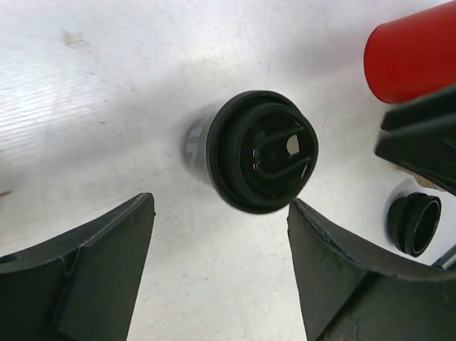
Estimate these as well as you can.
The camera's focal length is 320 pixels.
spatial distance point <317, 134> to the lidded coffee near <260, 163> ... 184 millimeters.
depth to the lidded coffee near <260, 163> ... 214 millimeters.
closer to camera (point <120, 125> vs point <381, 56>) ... Point <120, 125>.
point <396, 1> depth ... 417 millimeters.
